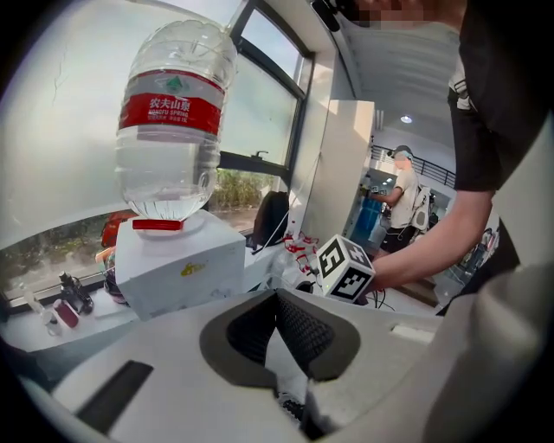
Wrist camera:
(1) Depth comparison between the point at [376, 230] and the dispenser at [177, 263]: which is farther?
Solution: The point at [376, 230]
(2) is the camera less than 2000 millimeters away from the point at [316, 247]
(Y/N)
Solution: Y
(3) How far into the scene is the point at [324, 234], counting from the camera?
Solution: Approx. 1252 millimeters
(4) How far is the point at [291, 258] from me, looking through this camera?
Solution: Approx. 963 millimeters
(5) From the camera's point of view, which is nearer: the point at [325, 130] or the point at [213, 185]?
Solution: The point at [213, 185]
(6) depth of the point at [234, 183]
Solution: Approx. 1098 millimeters
(7) Between the dispenser at [177, 263] and the point at [325, 130], how far is it?
Solution: Approx. 1466 millimeters
(8) How long would a straight line from the point at [291, 258] to the point at [234, 183] be?
Solution: Approx. 791 millimeters
